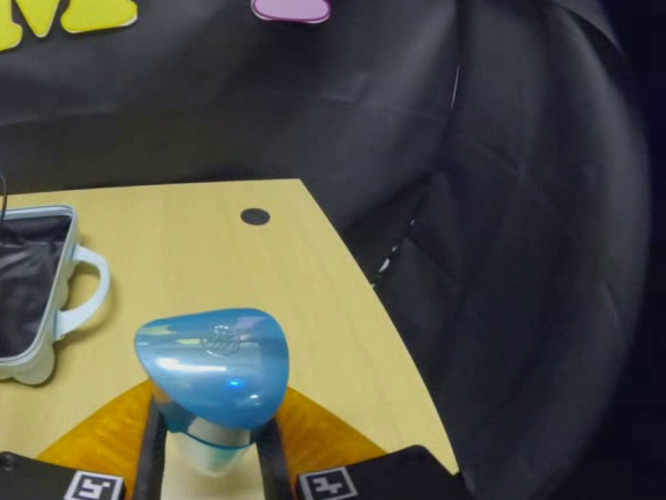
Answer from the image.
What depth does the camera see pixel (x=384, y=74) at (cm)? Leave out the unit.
77.7

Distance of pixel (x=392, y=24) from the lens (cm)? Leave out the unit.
70.9

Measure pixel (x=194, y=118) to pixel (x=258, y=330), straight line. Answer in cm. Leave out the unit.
71.8

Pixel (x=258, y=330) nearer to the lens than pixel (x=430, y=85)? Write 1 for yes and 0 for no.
1

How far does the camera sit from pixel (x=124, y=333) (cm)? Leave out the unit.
42.5

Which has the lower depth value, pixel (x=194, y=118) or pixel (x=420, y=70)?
pixel (x=194, y=118)

